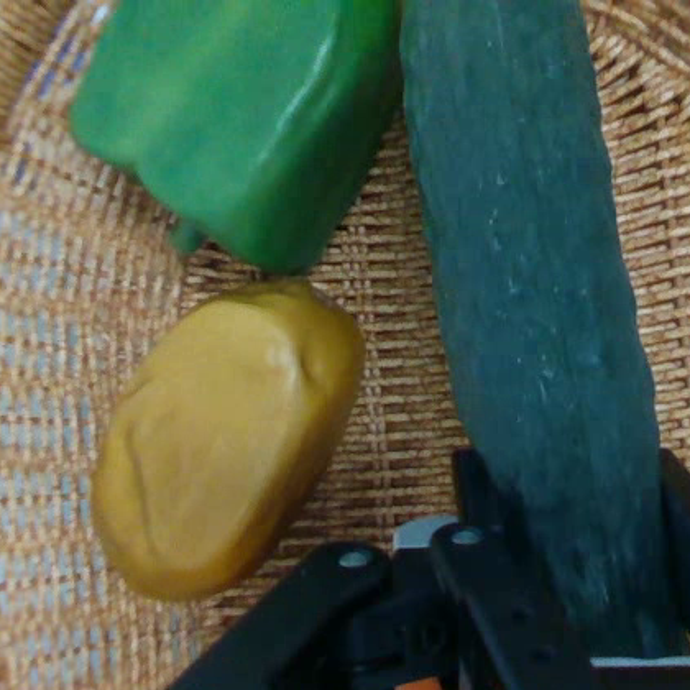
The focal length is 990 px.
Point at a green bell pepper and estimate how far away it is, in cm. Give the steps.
Position in the image: (234, 117)
Edge pixels: (73, 136), (381, 136)
Span in pixels = 381 − 73 = 308 px
True span ≈ 7.6 cm
Depth = focal length × true span ÷ span in pixels = 990 × 7.6 ÷ 308 = 24.4 cm
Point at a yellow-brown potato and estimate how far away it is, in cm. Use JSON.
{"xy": [224, 437], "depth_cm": 23.3}
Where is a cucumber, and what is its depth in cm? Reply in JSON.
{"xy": [538, 311], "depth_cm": 16.5}
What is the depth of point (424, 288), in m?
0.273
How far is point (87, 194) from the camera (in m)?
0.277
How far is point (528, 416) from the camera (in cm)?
16.5
